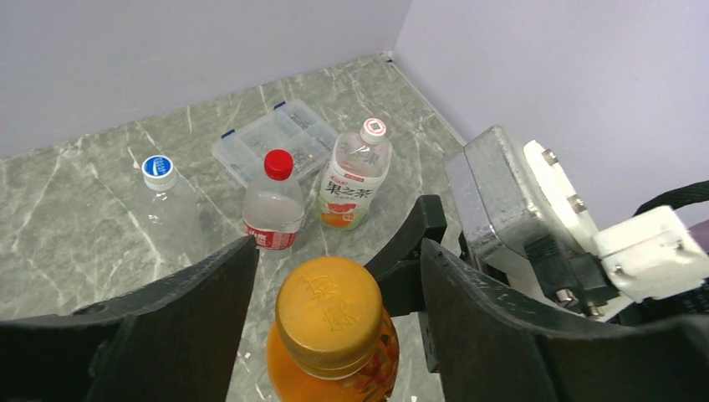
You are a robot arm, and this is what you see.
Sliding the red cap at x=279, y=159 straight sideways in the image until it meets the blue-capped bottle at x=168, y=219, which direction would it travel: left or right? left
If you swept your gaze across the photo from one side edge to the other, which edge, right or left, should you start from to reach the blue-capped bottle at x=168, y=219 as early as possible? left
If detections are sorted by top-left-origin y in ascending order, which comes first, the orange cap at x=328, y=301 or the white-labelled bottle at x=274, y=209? the white-labelled bottle
